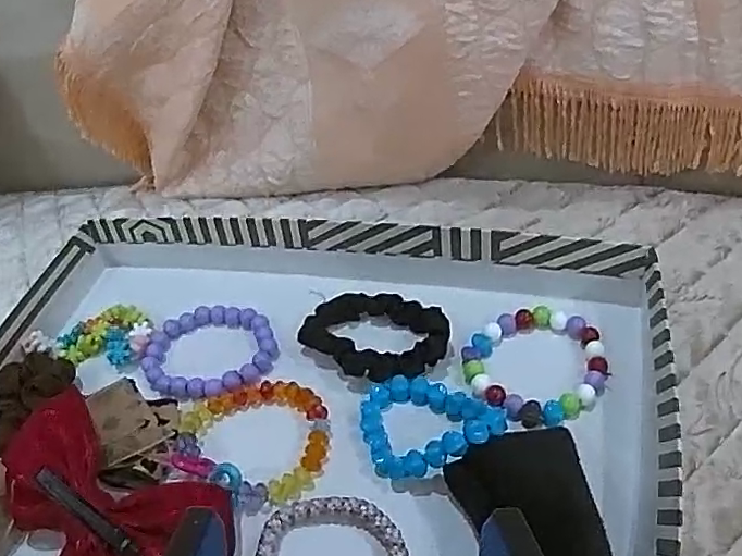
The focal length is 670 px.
Q: Please identify which of the red bow near (54,436) and the black scrunchie near (345,308) is nearest the camera.
A: the red bow
Q: Does the black scrunchie near (345,308) surpass 3 centimeters in width?
A: yes
